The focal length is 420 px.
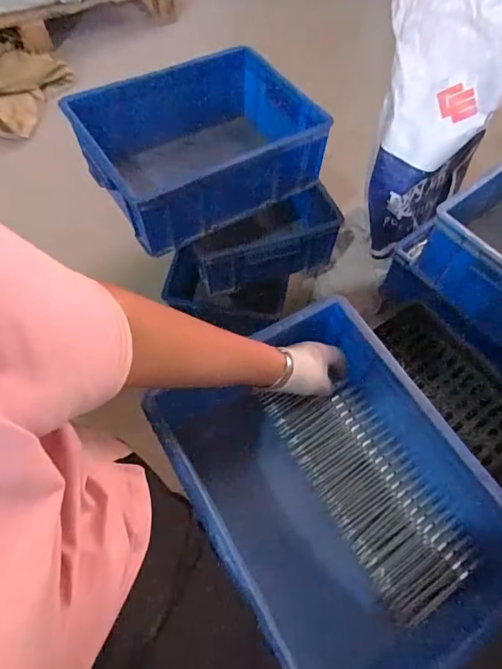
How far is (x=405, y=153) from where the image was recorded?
29.19 inches

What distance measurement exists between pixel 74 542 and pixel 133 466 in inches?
4.30

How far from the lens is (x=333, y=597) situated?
0.514 metres

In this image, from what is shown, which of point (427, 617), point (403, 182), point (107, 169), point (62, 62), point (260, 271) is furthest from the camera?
point (62, 62)

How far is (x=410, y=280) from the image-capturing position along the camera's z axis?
734 mm

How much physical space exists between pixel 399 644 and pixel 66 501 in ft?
1.298

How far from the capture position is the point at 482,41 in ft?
1.902

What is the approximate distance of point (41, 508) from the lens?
0.804 feet

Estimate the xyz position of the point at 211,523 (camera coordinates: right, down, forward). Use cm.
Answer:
(-3.9, 19.5, 44.6)

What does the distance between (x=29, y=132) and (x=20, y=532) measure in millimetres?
1534

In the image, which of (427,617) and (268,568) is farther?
(268,568)

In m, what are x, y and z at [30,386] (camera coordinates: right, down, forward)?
(-0.106, 0.025, 0.214)

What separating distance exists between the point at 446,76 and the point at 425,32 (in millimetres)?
75

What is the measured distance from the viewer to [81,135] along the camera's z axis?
80.7 centimetres

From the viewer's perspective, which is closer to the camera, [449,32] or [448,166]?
[449,32]

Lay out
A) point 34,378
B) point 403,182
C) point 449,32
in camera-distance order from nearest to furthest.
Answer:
point 34,378 < point 449,32 < point 403,182

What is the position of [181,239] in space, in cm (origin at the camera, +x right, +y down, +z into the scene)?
(-15.5, -21.9, 96.8)

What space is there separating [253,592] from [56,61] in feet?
5.957

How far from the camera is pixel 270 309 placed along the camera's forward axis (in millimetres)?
1004

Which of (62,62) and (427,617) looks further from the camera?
(62,62)

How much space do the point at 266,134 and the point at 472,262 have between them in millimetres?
445

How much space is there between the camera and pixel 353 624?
48.9cm

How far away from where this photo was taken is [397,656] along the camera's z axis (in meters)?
0.452
